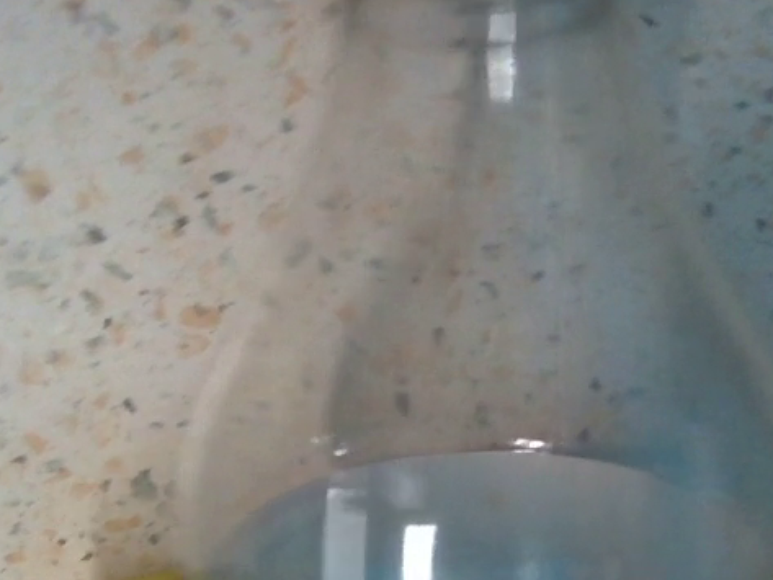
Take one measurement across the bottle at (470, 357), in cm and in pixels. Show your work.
True size: about 9.0 cm
Opposite edges: (219, 357), (765, 357)
Size in pixels = 765 - 219 = 546 px
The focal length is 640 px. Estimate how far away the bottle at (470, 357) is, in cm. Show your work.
Depth = focal length * true size / size in pixels = 640 * 9.0 / 546 = 10.5 cm
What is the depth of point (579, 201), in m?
0.096
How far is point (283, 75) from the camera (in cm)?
8.5
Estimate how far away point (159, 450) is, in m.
0.091
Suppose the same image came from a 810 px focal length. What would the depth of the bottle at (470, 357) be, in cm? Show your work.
Depth = focal length * true size / size in pixels = 810 * 9.0 / 546 = 13.4 cm
